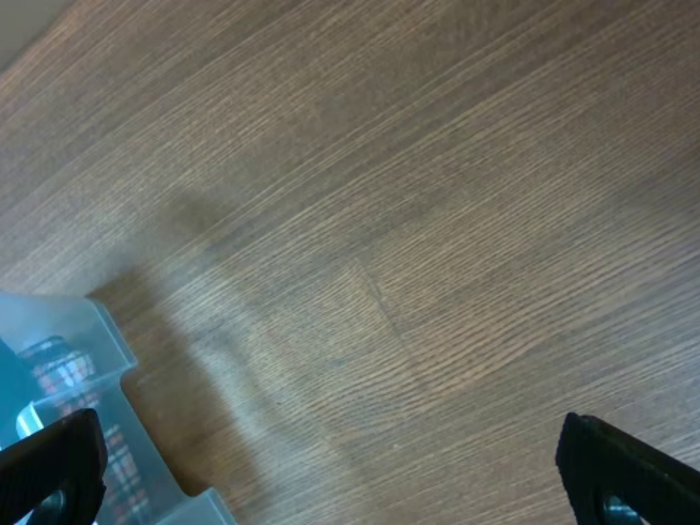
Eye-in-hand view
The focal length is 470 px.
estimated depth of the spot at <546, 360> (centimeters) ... 27.4
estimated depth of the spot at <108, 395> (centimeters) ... 32.3
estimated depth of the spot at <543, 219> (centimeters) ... 27.5
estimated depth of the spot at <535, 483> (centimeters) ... 27.5
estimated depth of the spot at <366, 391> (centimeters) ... 29.9
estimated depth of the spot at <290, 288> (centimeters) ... 31.2
